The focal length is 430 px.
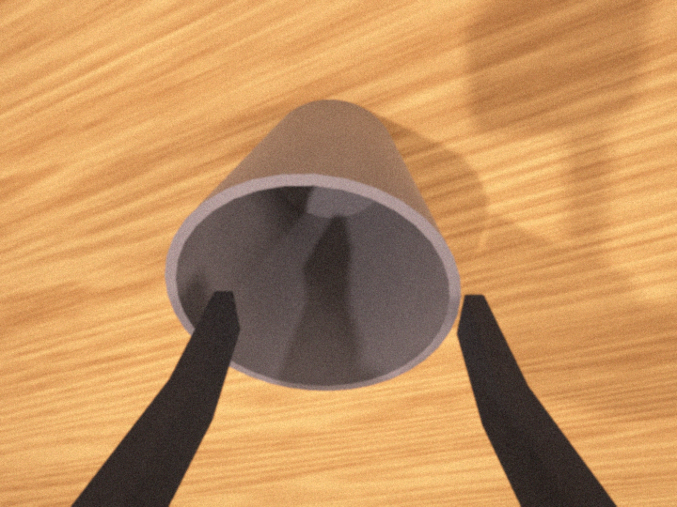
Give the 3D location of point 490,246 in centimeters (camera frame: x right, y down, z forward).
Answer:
(7.6, -0.4, 21.6)

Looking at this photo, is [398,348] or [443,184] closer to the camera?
[398,348]

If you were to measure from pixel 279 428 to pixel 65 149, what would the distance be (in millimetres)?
241

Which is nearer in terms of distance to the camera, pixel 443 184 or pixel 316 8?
pixel 316 8

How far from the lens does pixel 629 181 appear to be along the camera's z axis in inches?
7.51

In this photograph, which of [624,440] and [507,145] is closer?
[507,145]

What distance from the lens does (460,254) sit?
8.67 inches

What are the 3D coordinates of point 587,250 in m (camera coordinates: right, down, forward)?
(0.124, -0.002, 0.215)

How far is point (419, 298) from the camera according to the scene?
142mm

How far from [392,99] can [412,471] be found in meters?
0.315

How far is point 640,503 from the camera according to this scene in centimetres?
37.9

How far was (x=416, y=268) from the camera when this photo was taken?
149 mm

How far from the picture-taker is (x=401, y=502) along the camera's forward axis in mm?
401

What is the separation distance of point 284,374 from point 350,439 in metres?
0.219

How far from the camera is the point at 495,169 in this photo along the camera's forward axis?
190mm

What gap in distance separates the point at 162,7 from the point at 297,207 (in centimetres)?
9.4

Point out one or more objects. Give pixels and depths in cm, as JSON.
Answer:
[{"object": "cup", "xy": [320, 255], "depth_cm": 18.8}]

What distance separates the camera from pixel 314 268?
182mm
